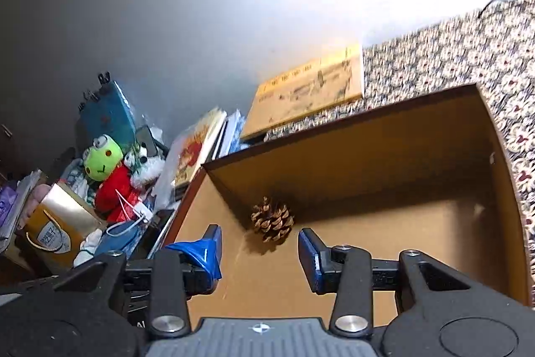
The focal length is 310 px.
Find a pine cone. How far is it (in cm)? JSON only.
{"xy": [272, 219], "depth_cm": 35.4}
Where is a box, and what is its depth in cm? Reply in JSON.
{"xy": [345, 156], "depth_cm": 29.9}
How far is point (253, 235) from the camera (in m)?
0.399
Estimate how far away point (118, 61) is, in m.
0.759
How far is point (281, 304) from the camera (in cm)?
30.3
